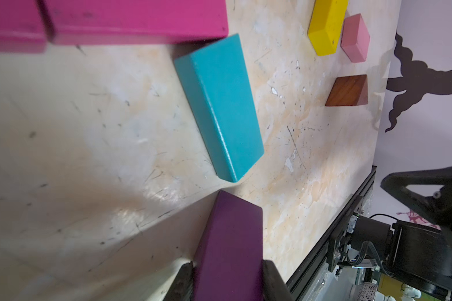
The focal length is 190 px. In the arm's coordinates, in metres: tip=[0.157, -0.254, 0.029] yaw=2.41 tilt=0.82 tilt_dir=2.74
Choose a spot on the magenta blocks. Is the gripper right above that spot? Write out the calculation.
Magenta blocks: at (136, 18)
Spot straight below the gripper: (195, 252)
Offset right in the picture ≈ -0.029 m
Offset up in the picture ≈ 0.097 m
Picture right, in the arm's axes = (cos(yaw), sin(yaw)) = (cos(2.41), sin(2.41)) = (-0.744, 0.668)
Picture up, in the arm's axes = (-sin(yaw), cos(yaw)) = (-0.668, -0.744)
Move = offset right × picture right + offset up × picture up = -0.029 × (-0.744, 0.668) + 0.097 × (-0.668, -0.744) = (-0.043, -0.092) m
Goal = tip + move = (0.157, -0.254) + (-0.043, -0.092) = (0.114, -0.346) m
Length of the move = √((-0.043)² + (-0.092)²) = 0.102 m
Lined up (within 0.02 m)? 0.102 ≥ 0.02, so no
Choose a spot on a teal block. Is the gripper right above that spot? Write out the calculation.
Teal block: at (220, 104)
Spot straight below the gripper: (195, 252)
Offset right in the picture ≈ 0.005 m
Offset up in the picture ≈ 0.076 m
Picture right, in the arm's axes = (cos(yaw), sin(yaw)) = (cos(2.41), sin(2.41)) = (-0.744, 0.668)
Picture up, in the arm's axes = (-sin(yaw), cos(yaw)) = (-0.668, -0.744)
Move = offset right × picture right + offset up × picture up = 0.005 × (-0.744, 0.668) + 0.076 × (-0.668, -0.744) = (-0.054, -0.053) m
Goal = tip + move = (0.157, -0.254) + (-0.054, -0.053) = (0.103, -0.307) m
Length of the move = √((-0.054)² + (-0.053)²) = 0.076 m
Lined up (within 0.02 m)? 0.076 ≥ 0.02, so no
